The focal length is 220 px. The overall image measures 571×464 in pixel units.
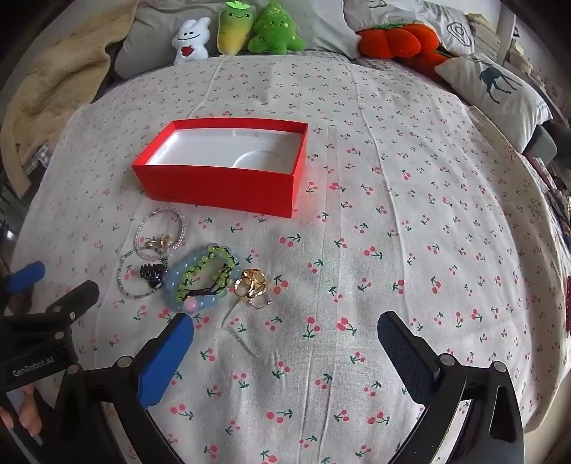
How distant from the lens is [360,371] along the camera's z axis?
14.3 cm

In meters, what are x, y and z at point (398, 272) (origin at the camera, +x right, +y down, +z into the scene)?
(0.105, 0.020, 0.187)

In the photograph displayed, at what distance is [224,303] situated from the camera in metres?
0.175

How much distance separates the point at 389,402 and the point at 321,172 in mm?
245

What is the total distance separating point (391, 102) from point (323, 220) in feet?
1.112

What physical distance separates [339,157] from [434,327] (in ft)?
0.732

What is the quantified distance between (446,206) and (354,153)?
0.143 metres

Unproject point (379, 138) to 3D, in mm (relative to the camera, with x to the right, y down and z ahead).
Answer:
(141, -170, 280)

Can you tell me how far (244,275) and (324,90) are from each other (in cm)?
37.5

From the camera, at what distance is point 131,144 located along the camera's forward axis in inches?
10.81

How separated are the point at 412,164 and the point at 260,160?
0.700ft

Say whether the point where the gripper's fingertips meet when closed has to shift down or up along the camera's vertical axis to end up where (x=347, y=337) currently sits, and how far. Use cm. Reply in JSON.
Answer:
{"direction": "down", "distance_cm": 3.1}

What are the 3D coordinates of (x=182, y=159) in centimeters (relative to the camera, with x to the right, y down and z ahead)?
(-11.7, -10.3, 21.1)

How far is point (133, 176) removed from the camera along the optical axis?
0.236m

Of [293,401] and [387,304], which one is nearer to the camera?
[293,401]

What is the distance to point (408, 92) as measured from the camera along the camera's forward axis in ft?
1.082

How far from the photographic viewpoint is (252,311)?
0.172 metres

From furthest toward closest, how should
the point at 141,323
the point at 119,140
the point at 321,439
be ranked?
the point at 119,140 > the point at 141,323 > the point at 321,439

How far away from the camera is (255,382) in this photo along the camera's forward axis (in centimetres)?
14.1

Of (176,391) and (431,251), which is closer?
(176,391)

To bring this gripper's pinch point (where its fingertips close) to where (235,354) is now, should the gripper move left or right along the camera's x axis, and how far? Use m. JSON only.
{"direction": "left", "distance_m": 0.040}

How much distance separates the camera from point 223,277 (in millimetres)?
176

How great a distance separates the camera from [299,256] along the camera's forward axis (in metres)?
0.193

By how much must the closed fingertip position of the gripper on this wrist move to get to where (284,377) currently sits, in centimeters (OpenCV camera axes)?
(-0.3, 5.6, 1.2)

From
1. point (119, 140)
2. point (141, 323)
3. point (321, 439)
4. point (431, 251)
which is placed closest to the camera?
point (321, 439)

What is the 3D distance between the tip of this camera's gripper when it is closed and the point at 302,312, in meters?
0.044

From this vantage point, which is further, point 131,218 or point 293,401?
point 131,218
